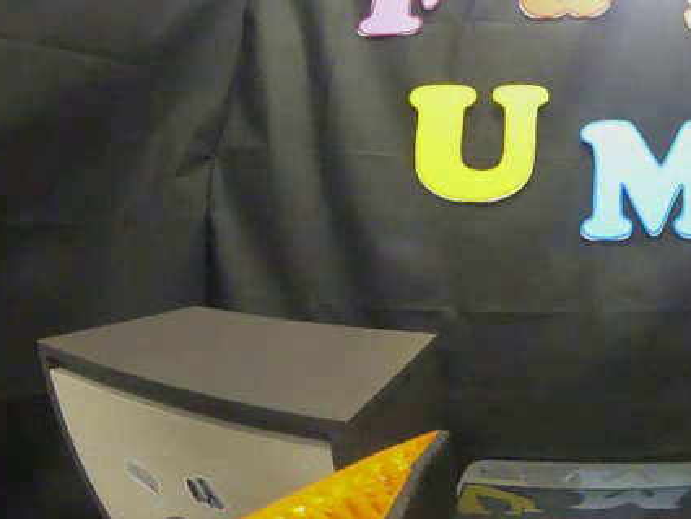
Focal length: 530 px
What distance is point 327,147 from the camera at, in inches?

Depth: 48.1 in.

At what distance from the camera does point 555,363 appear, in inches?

It's 41.2 in away.

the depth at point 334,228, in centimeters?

Maybe 122.5 cm.

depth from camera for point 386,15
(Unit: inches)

Estimated at 48.1 in.

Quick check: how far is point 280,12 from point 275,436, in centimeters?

It comes to 124.9 cm.

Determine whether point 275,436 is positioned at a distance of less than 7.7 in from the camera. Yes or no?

no

